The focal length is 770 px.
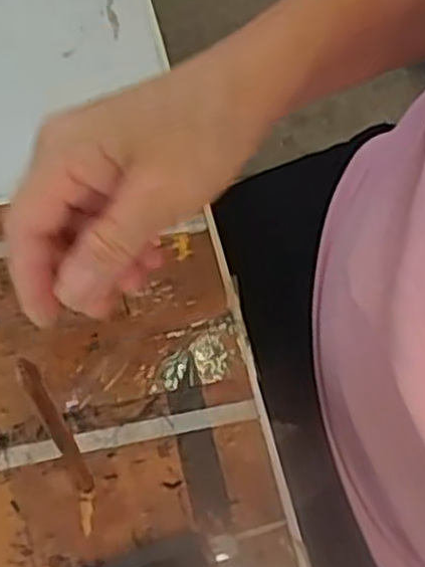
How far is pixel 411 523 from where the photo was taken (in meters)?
0.391

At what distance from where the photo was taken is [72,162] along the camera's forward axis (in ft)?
0.862

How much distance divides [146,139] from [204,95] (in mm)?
27

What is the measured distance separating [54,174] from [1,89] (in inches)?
8.61

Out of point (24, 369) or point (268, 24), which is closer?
point (268, 24)

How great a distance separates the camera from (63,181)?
267 millimetres

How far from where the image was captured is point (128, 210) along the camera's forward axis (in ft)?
0.881

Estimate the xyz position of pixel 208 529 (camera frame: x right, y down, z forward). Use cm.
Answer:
(-0.2, 11.3, 36.5)

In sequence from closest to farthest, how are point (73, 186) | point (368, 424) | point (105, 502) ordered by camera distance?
point (73, 186) < point (105, 502) < point (368, 424)

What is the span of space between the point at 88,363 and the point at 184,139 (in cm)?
15.9

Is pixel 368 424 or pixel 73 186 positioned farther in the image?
pixel 368 424

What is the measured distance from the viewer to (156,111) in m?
0.267

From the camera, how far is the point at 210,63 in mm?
278

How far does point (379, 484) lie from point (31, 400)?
0.593 ft

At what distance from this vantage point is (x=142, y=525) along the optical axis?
1.190ft

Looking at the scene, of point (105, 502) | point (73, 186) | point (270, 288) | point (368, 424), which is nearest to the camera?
point (73, 186)

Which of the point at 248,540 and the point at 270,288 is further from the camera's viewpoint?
the point at 270,288

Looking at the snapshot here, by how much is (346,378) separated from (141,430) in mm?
113

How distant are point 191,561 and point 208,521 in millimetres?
19

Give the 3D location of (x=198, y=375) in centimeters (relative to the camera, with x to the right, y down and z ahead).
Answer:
(-0.7, 4.6, 39.2)

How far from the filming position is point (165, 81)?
274 millimetres

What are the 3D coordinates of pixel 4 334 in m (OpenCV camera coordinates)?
(-0.106, 0.026, 0.386)

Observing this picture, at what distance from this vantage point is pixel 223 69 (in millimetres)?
273
